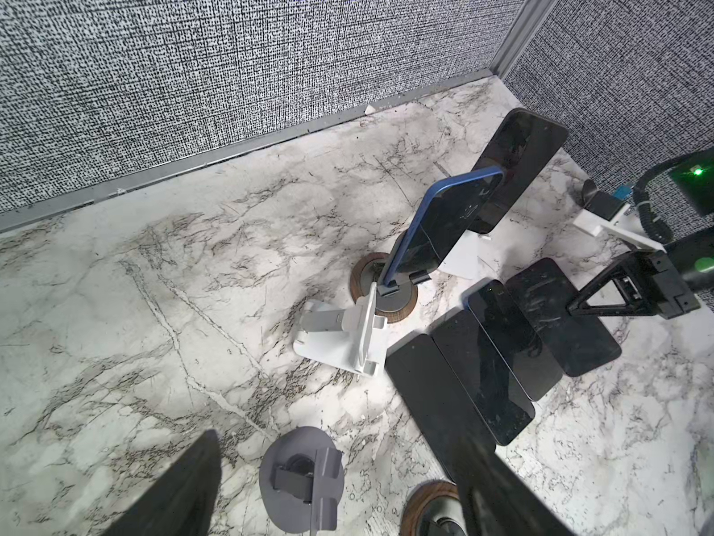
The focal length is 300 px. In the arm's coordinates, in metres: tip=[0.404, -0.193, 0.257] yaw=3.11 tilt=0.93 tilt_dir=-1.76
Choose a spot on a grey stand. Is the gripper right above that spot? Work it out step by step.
Grey stand: pixel (307, 445)
Where the gripper would land: (286, 435)
Gap right in the image ≈ 0.022 m
Gap up in the image ≈ -0.009 m
Image right, in the arm's axes = (cos(yaw), sin(yaw)) = (cos(3.11), sin(3.11)) = (-1.000, 0.032)
Image up, in the arm's axes = (-sin(yaw), cos(yaw)) = (-0.032, -1.000)
Move = gap right · image right + gap up · image up = 0.022 · (-1.000, 0.032) + (-0.009) · (-0.032, -1.000) = (-0.022, 0.010) m
Target = tip + move = (0.404, -0.193) + (-0.022, 0.010) = (0.382, -0.183) m
Length of the move = √((-0.022)² + 0.010²) = 0.024 m
Lined up (within 0.02 m)? 0.024 ≥ 0.02, so no
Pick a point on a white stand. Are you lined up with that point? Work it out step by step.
White stand: pixel (339, 339)
Where the gripper would land: (286, 435)
Gap right in the image ≈ 0.049 m
Gap up in the image ≈ 0.087 m
Image right, in the arm's axes = (cos(yaw), sin(yaw)) = (cos(3.11), sin(3.11)) = (-1.000, 0.032)
Image up, in the arm's axes = (-sin(yaw), cos(yaw)) = (-0.032, -1.000)
Move = gap right · image right + gap up · image up = 0.049 · (-1.000, 0.032) + 0.087 · (-0.032, -1.000) = (-0.052, -0.085) m
Target = tip + move = (0.404, -0.193) + (-0.052, -0.085) = (0.352, -0.278) m
Length of the move = √((-0.052)² + (-0.085)²) = 0.100 m
Lined up (within 0.02 m)? 0.100 ≥ 0.02, so no
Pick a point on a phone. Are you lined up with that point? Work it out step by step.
Phone: pixel (530, 136)
Where the gripper would land: (286, 435)
Gap right in the image ≈ 0.237 m
Gap up in the image ≈ 0.273 m
Image right, in the arm's axes = (cos(yaw), sin(yaw)) = (cos(3.11), sin(3.11)) = (-1.000, 0.032)
Image up, in the arm's axes = (-sin(yaw), cos(yaw)) = (-0.032, -1.000)
Move = gap right · image right + gap up · image up = 0.237 · (-1.000, 0.032) + 0.273 · (-0.032, -1.000) = (-0.246, -0.265) m
Target = tip + move = (0.404, -0.193) + (-0.246, -0.265) = (0.158, -0.458) m
Length of the move = √((-0.246)² + (-0.265)²) = 0.362 m
Lined up (within 0.02 m)? 0.362 ≥ 0.02, so no
